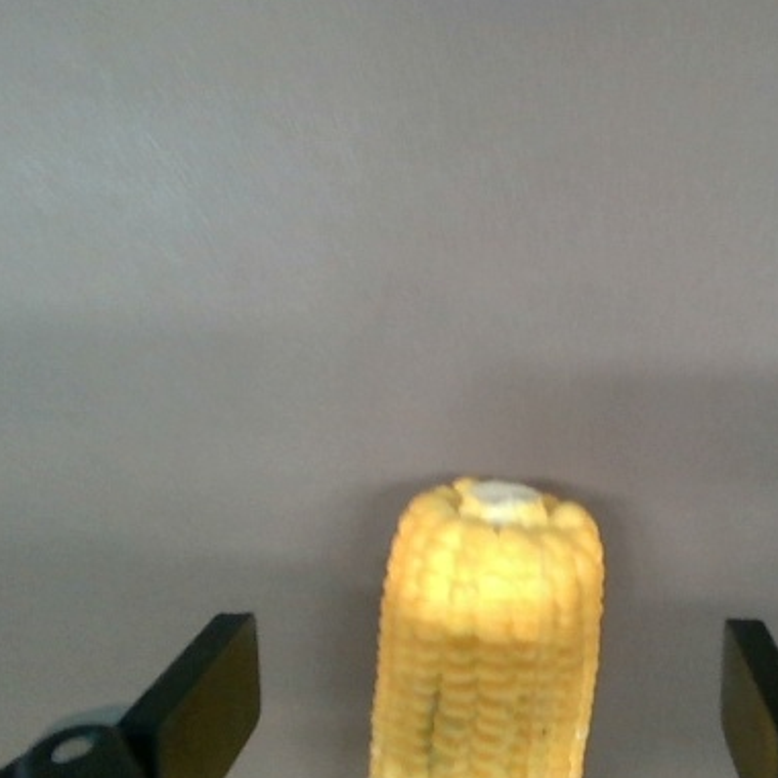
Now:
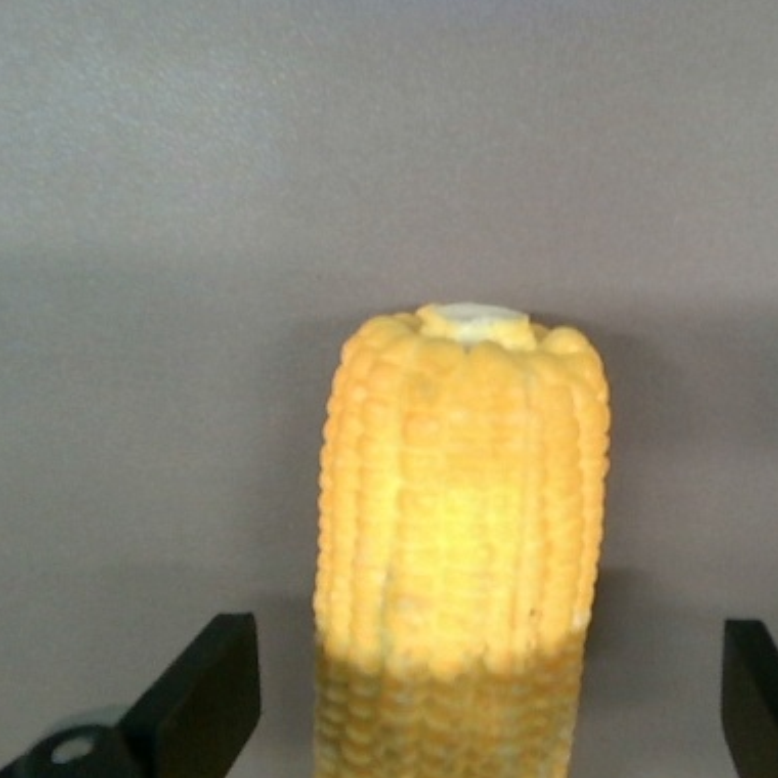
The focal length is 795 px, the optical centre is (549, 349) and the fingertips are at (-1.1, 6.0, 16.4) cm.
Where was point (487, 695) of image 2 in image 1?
out of view
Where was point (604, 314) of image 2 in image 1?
[601, 480]
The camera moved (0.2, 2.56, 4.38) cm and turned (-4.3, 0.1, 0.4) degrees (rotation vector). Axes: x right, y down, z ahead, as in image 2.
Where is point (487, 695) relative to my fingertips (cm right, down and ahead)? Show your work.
Same point in image 1: out of view, so can't triangulate
Estimated depth ≈ 12.9 cm
Right of the camera = (x - centre x) · depth / focal length = (487 - 549) · 12.9 / 795 = -1.0 cm
Down from the camera = (y - centre y) · depth / focal length = (695 - 349) · 12.9 / 795 = 5.6 cm
Offset = (right, down, depth) - fingertips = (-1.0, 5.6, 12.9) - (-1.1, 6.0, 16.4) = (0.1, -0.4, -3.5) cm
Would closing now pinch that exact spot? maybe
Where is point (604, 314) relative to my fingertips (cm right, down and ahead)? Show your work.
Same point in image 1: (601, 480)
Lens distortion: small
Corrected for the turn = (601, 480) rotated by (4.3, -0.1, -0.4) degrees = (600, 419)
Disparity in y = 419 - 314 = 105 px
Pixels from centre = 419 - 349 = 70 px
Depth = (focal length · move down - pixels from centre · move ahead) / disparity = (795 · 2.56 - 70 · 4.38) / 105 = (2035.2 - 306.6) / 105 = 1728.6 / 105 = 16.5 cm
Right of the camera = (x - centre x) · depth / focal length = (604 - 549) · 16.5 / 795 = 1.1 cm
Down from the camera = (y - centre y) · depth / focal length = (314 - 349) · 16.5 / 795 = -0.7 cm
Offset = (right, down, depth) - fingertips = (1.1, -0.7, 16.5) - (-1.1, 6.0, 16.4) = (2.2, -6.7, 0.1) cm
Would closing now pinch that exact spot? no
